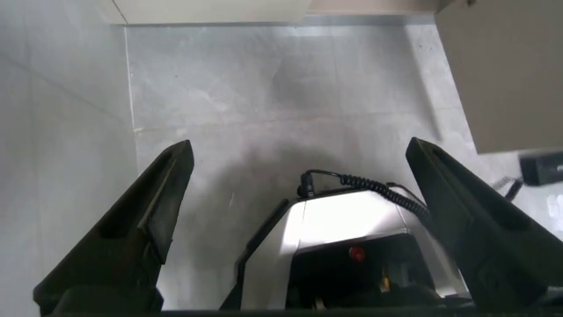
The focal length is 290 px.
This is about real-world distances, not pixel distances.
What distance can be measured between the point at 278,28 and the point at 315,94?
211 mm

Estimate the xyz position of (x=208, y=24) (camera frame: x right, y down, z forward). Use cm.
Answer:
(-18.8, -36.7, 74.7)

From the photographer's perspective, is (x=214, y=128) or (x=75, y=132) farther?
(x=214, y=128)

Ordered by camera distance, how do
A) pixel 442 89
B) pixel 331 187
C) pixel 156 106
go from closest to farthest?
pixel 331 187 < pixel 156 106 < pixel 442 89

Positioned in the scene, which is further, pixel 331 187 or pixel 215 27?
pixel 215 27

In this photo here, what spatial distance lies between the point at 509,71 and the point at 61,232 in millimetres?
933

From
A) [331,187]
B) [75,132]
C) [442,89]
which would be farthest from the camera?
[442,89]

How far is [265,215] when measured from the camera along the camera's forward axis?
785 mm

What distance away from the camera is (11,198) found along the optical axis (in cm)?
31.3

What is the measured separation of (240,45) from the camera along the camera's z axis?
0.77m

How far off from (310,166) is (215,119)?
29.5 cm

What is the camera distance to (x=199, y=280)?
0.75 meters

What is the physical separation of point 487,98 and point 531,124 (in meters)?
0.12

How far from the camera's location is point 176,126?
745 millimetres

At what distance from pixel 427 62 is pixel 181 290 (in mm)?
986

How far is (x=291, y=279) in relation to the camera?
1.789 feet

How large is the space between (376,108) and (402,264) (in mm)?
466

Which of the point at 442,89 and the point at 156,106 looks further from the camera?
the point at 442,89

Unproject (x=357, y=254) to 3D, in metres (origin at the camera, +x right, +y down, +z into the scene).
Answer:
(0.152, 0.179, 0.561)

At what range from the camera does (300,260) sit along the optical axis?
54.5 centimetres

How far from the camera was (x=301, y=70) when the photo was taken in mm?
810

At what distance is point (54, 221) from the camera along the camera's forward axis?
37.6 centimetres

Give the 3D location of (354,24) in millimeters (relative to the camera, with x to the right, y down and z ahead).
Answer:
(215, -405, 825)
